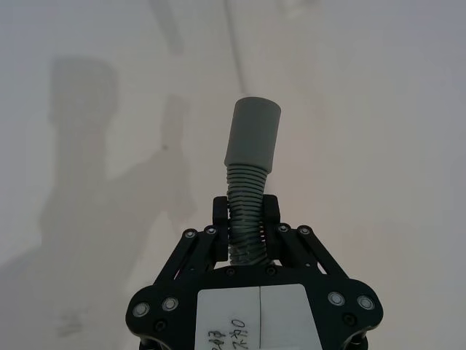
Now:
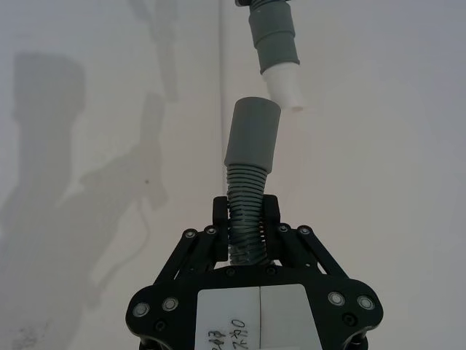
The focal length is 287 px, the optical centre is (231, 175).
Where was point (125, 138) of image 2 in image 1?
[48, 165]
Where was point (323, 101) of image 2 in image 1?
[250, 53]
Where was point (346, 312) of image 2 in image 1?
on the gripper
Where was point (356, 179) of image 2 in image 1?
[313, 127]
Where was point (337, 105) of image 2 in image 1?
[267, 52]
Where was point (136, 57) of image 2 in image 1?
[28, 75]
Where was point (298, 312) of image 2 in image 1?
on the gripper
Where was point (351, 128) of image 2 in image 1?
[290, 73]
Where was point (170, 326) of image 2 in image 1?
on the gripper
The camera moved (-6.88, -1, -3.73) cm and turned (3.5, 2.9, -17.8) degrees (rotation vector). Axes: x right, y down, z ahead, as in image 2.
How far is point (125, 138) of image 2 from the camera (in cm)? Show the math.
Same point in image 1: (48, 165)
Lens distortion: small
With the camera's turn undone = (48, 165) rotated by (-3.5, -2.9, 17.8) degrees = (38, 123)
Shift in x = 38 − 125 = -87 px
Pixels from centre = 38 − 231 = -193 px
Depth = (focal length × move right − pixels from centre × move ahead) / shift = (287 × (-6.88) − (-193) × (-3.73)) / (-87) = (-1974.56 − 719.89) / (-87) = -2694.45 / (-87) = 31.0 cm
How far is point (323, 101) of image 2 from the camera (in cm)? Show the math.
Same point in image 1: (250, 53)
Lens distortion: small
With the camera's turn undone = (250, 53) rotated by (-3.5, -2.9, 17.8) degrees = (268, 83)
Shift in x = 268 − 323 = -55 px
Pixels from centre = 268 − 231 = 37 px
Depth = (focal length × move right − pixels from centre × move ahead) / shift = (287 × (-6.88) − 37 × (-3.73)) / (-55) = (-1974.56 − (-138.01)) / (-55) = -1836.55 / (-55) = 33.4 cm
